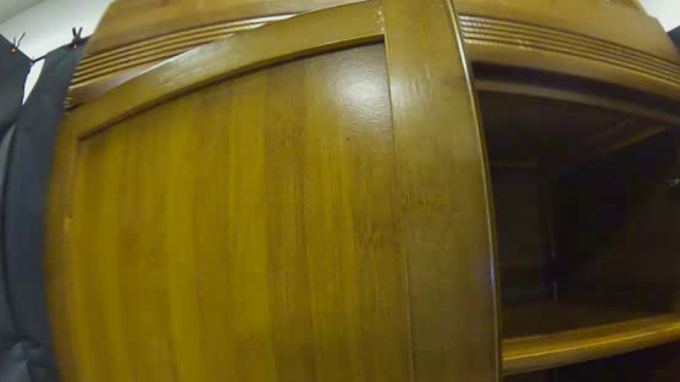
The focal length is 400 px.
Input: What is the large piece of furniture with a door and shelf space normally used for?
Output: Storing things
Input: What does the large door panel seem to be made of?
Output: It seems to be made of brown wood with a glossy finish.
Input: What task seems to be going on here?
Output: Opening or closing a cabinet door
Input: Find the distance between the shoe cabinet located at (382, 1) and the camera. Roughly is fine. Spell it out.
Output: Seven inches.
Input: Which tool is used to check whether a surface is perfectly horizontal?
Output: A spirit level
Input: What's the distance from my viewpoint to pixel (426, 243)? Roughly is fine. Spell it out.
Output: Five inches.
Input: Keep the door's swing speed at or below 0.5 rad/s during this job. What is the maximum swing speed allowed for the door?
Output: 0.5 rad/s
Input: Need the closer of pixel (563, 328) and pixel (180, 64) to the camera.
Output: Pixel (180, 64).
